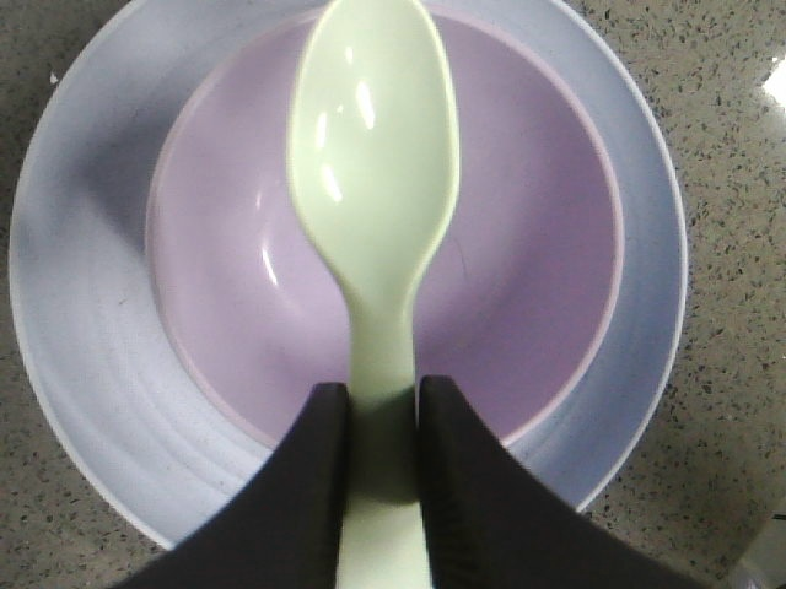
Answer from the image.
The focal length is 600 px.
**Gripper-frame vertical error to the mint spoon at <376, 184>? I need it in centimeters. Reply in plain English.**
I'd say 4.4 centimeters up.

**how far left or right do the fingers have to go to be in line with the pale blue plate at <74, 319>
I need it in centimeters. Reply in plain English.**
Just about 9.6 centimeters left.

**What is the Euclidean distance from the gripper fingertips to the lavender bowl at <528, 247>? I need it in centimeters. Reply in plain English.**
Roughly 10.7 centimeters.

**In the approach direction, what's the distance between the fingertips and the mint spoon at <376, 184>? I need it in centimeters. Reply in plain English.**
Something like 1.8 centimeters.

**Tell me how much farther the gripper must advance to line up with the pale blue plate at <74, 319>. I need it in centimeters. Reply in plain English.**
Looks like 7.3 centimeters.

